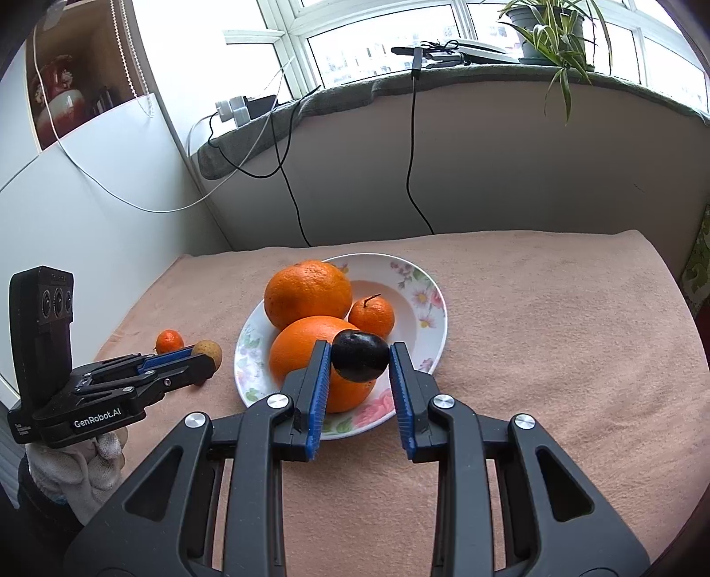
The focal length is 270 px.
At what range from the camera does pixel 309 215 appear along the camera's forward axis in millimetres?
505

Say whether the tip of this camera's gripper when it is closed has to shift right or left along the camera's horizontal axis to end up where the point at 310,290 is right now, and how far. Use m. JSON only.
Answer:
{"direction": "left", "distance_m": 0.034}

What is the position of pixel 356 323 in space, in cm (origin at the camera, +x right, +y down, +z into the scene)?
(0.0, 3.3, 20.8)

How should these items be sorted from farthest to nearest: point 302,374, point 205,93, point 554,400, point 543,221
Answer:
point 205,93
point 543,221
point 554,400
point 302,374

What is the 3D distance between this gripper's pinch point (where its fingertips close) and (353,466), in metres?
0.087

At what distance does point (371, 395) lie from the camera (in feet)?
0.563

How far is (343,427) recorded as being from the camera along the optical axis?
14.8 centimetres

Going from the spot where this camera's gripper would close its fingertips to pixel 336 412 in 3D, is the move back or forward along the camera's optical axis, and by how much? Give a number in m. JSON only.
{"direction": "forward", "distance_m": 0.036}

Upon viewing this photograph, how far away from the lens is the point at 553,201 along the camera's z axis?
0.347 meters

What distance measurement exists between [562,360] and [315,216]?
45.5cm

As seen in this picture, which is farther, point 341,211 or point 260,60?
point 260,60

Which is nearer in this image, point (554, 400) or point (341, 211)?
point (554, 400)

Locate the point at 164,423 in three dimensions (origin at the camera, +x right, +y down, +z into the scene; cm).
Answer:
(-20.1, 15.0, 20.4)

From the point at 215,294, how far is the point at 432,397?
1.164 feet

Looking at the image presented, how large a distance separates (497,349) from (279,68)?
1.252 meters

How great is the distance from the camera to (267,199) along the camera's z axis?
1.684ft

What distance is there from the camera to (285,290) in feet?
0.648

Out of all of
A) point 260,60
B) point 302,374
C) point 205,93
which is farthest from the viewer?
point 260,60

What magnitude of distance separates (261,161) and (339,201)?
0.170m

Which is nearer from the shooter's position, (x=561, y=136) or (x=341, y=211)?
(x=561, y=136)

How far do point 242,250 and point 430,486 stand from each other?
0.658 m

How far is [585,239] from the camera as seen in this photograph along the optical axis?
22.8 centimetres

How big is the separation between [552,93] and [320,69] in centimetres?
107.1

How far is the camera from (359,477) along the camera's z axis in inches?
5.52

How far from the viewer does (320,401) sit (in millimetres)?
85

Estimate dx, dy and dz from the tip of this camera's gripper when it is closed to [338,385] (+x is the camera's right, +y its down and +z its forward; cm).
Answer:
(-1.1, 2.3, 1.7)

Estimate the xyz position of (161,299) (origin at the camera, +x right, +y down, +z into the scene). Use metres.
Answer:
(-0.356, 0.036, 0.407)
